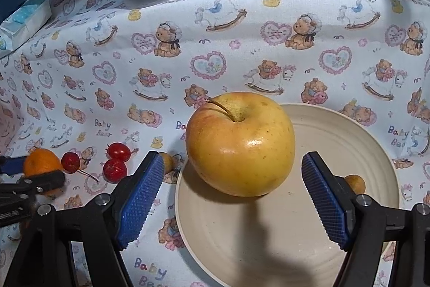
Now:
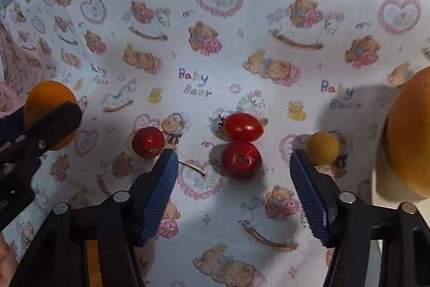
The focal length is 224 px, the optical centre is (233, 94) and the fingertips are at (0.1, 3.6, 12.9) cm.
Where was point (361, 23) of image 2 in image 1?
[183, 77]
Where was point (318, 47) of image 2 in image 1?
[164, 98]
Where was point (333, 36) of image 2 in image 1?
[170, 89]
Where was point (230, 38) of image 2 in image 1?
[116, 98]
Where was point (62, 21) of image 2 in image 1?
[27, 84]
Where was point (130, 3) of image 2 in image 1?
[63, 76]
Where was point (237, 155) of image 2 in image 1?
[111, 168]
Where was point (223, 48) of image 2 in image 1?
[115, 104]
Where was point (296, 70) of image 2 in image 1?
[158, 115]
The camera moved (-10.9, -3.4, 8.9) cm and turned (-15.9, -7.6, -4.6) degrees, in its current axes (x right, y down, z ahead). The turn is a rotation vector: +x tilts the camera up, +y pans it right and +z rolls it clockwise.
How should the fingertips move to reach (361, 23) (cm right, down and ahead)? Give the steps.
In image 1: (183, 77)
Lens distortion: too large to triangulate
Depth ≈ 13.5 cm
Right of the camera ≈ 9.1 cm
Down from the camera ≈ -5.1 cm
Offset = (right, down, depth) - fingertips = (9.1, -5.1, 13.5) - (0.1, 3.6, 12.9) = (9.0, -8.7, 0.6) cm
Would closing now pinch that exact spot? no
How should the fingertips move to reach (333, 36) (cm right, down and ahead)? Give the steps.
In image 1: (170, 89)
Lens distortion: too large to triangulate
Depth ≈ 15.0 cm
Right of the camera ≈ 7.4 cm
Down from the camera ≈ -4.3 cm
Offset = (right, down, depth) - fingertips = (7.4, -4.3, 15.0) - (0.1, 3.6, 12.9) = (7.3, -7.9, 2.1) cm
Would closing now pinch that exact spot? no
